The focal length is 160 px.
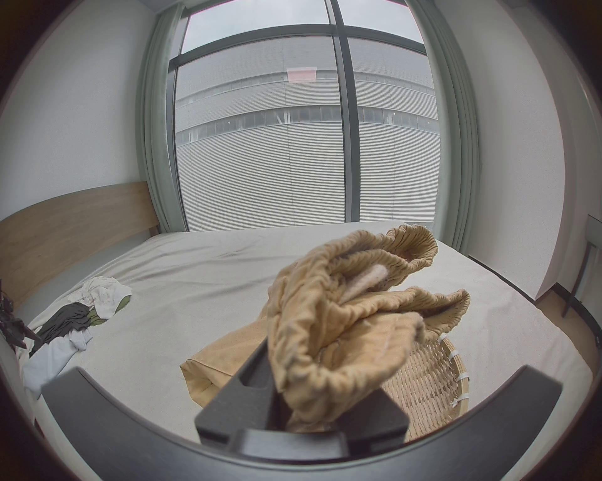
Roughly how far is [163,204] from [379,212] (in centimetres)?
166.7

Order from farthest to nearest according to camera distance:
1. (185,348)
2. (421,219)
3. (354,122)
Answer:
(421,219) → (354,122) → (185,348)

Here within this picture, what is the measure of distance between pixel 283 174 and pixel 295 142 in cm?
24.6

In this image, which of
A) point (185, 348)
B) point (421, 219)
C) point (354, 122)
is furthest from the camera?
point (421, 219)

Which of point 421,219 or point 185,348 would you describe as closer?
point 185,348

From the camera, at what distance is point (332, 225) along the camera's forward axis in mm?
1041

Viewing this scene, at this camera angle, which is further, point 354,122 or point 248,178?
point 248,178

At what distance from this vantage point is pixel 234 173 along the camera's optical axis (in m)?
1.106

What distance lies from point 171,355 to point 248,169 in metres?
1.157

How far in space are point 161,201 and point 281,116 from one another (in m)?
1.135

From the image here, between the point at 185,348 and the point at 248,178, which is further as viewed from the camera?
the point at 248,178

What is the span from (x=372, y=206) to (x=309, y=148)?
23.98 inches

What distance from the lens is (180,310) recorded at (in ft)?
1.160

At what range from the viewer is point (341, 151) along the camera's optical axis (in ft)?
3.499

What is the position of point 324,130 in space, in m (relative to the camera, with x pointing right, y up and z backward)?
(0.170, 0.790, -1.015)

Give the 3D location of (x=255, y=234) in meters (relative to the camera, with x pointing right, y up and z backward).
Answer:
(-0.276, 0.043, -0.965)

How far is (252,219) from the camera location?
120.4cm

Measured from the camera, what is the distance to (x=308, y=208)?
118.5 centimetres

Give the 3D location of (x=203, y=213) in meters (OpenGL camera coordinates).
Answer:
(-0.785, 0.228, -1.195)

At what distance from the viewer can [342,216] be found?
1.199 m

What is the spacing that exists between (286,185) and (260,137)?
15.69 inches

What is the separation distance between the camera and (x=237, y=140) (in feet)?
3.378

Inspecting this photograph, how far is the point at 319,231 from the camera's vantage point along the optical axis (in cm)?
93.5
